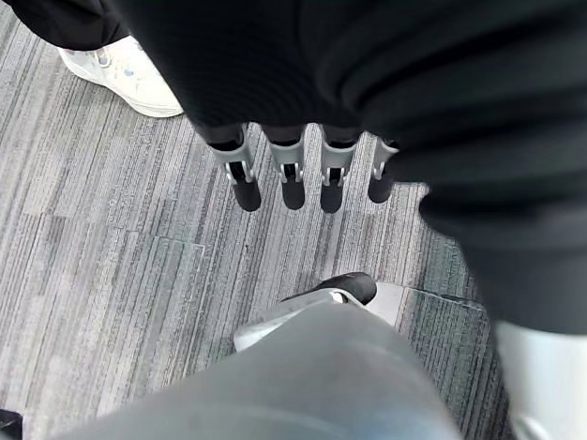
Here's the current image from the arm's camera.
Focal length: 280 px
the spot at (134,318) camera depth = 52.4 cm.
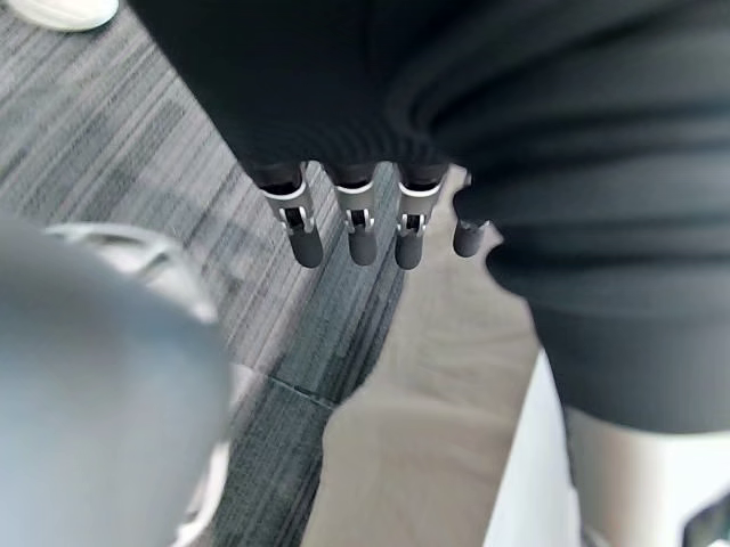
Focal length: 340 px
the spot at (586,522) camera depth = 9.1 cm.
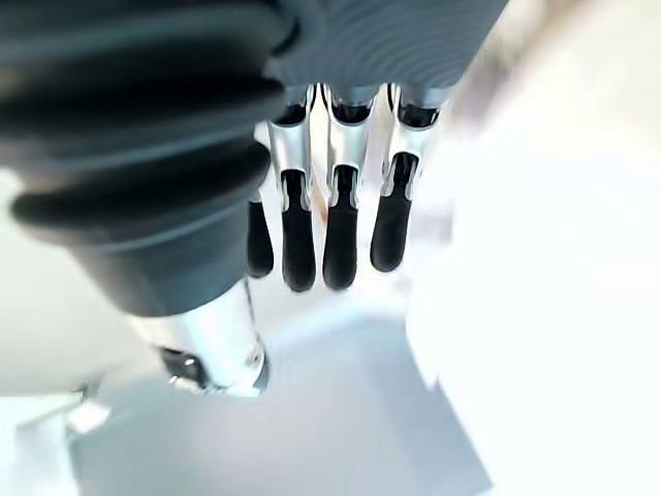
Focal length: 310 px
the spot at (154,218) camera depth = 5.8 cm.
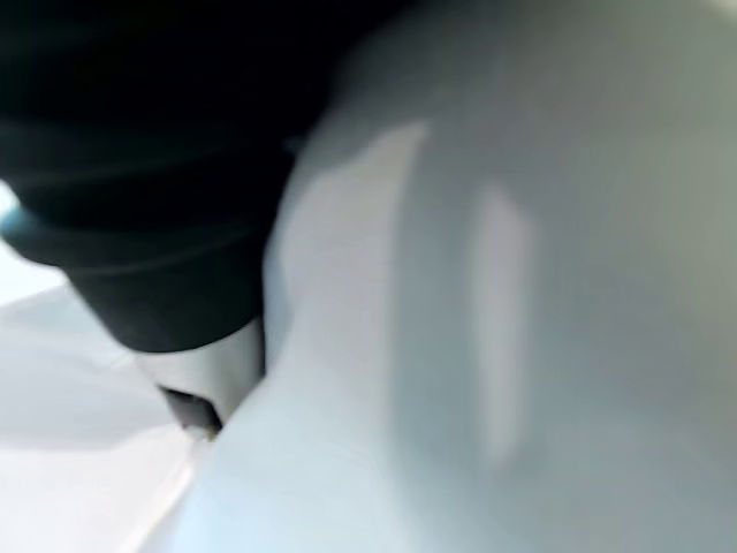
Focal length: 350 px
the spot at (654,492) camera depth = 7.0 cm.
